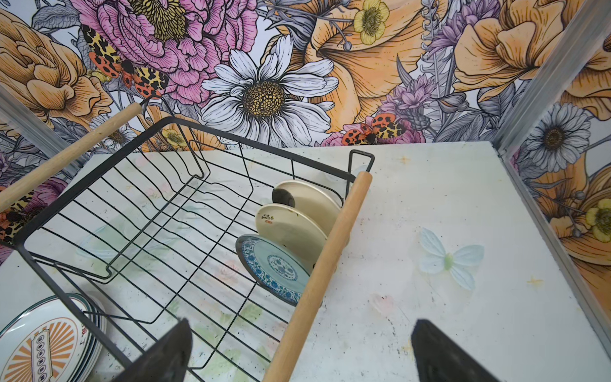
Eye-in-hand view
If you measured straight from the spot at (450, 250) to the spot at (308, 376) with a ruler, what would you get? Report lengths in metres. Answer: 0.308 meters.
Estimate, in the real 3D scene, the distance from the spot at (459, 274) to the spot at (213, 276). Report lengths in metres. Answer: 0.435 meters.
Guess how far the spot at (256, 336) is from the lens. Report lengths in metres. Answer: 0.349 meters.
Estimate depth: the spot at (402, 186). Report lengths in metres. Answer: 0.496 meters.
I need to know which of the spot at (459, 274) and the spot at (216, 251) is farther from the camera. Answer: The spot at (216, 251).
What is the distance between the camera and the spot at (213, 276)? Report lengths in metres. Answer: 0.414 meters.
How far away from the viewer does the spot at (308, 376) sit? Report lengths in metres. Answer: 0.313 meters.
